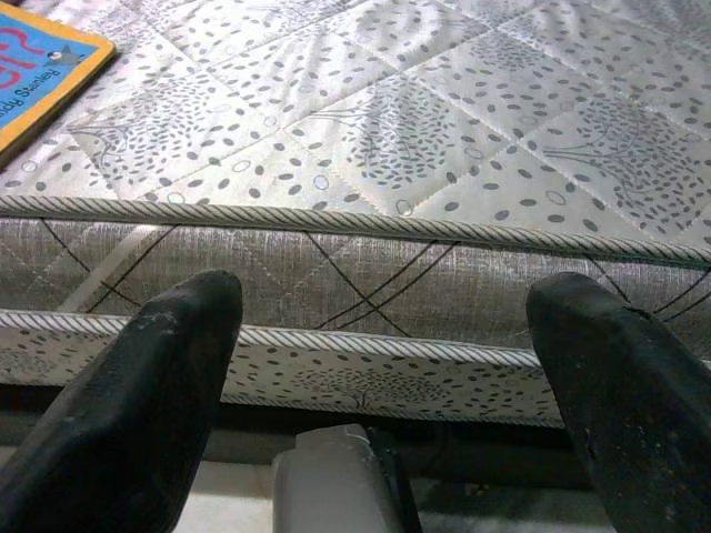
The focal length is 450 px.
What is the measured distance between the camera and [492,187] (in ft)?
0.806

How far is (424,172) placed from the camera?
9.89 inches

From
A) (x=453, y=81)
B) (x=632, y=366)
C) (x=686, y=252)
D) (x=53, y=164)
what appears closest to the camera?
(x=632, y=366)

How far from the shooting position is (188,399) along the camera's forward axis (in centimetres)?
7.0

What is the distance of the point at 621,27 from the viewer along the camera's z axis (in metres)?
0.345

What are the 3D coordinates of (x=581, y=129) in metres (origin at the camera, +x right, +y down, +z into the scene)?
(0.136, -0.085, 0.274)

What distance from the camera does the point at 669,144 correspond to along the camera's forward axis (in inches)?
10.56

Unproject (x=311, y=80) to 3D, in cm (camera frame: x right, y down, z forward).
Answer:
(-3.1, -12.6, 30.2)

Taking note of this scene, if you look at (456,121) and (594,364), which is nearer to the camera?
(594,364)

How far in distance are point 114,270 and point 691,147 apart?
1.109ft

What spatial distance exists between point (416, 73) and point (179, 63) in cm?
16.7

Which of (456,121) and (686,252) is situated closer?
(686,252)

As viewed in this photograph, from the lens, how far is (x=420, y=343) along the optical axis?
250 millimetres

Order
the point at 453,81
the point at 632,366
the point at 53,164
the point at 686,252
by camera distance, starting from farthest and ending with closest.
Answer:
the point at 453,81 > the point at 53,164 > the point at 686,252 > the point at 632,366

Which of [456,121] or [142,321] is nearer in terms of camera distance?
[142,321]

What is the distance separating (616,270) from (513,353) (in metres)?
0.068

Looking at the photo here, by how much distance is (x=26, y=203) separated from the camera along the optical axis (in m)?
0.236

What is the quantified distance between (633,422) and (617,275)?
0.185 m

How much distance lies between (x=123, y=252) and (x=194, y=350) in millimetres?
193

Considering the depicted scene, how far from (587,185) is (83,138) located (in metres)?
0.294

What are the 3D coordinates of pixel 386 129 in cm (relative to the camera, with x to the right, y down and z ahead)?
(1.6, -8.4, 27.1)

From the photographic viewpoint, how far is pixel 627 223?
234mm

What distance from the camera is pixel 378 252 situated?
0.750ft
